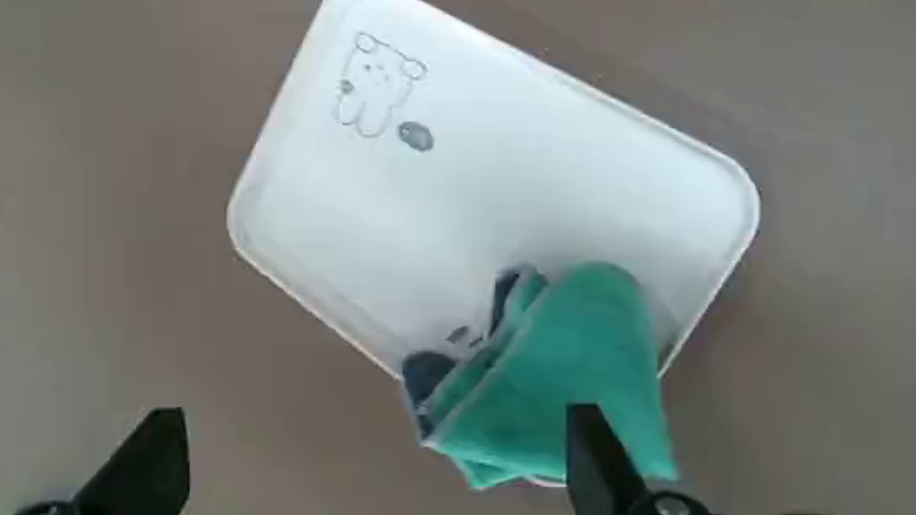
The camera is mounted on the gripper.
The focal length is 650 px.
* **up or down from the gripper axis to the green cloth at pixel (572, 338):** down
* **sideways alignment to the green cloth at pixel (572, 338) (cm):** right 9.2
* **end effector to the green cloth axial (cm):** 18.8
